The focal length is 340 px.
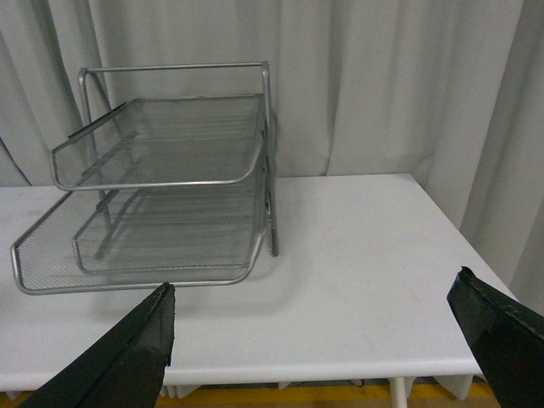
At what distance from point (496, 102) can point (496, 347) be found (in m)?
0.726

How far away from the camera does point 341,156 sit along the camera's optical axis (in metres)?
0.723

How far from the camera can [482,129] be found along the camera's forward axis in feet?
2.137

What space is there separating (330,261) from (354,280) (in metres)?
0.050

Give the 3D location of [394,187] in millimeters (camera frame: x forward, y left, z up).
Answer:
(707, -256, 43)

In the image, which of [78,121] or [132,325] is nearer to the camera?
[132,325]

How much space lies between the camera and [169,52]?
0.609 m

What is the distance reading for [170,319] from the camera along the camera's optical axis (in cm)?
9.4

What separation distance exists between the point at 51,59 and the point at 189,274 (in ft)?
1.759

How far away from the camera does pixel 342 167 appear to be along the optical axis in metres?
0.739

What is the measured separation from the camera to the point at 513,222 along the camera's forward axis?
2.196ft

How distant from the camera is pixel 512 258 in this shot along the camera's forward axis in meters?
0.703

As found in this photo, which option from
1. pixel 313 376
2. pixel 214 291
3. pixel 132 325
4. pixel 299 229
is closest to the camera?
pixel 132 325

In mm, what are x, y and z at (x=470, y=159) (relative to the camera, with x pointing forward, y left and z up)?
(668, -394, 97)

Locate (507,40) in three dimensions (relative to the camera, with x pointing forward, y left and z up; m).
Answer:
(0.589, -0.412, 0.295)

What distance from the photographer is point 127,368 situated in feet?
0.243

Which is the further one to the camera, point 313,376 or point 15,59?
point 15,59

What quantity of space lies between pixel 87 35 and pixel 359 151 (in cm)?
55.6

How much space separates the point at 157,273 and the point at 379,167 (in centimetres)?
53.4

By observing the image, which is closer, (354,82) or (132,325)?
(132,325)

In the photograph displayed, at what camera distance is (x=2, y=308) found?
17.83 inches

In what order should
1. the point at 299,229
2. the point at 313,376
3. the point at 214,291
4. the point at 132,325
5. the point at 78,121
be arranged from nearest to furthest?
the point at 132,325, the point at 313,376, the point at 214,291, the point at 299,229, the point at 78,121

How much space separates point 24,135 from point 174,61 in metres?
0.368
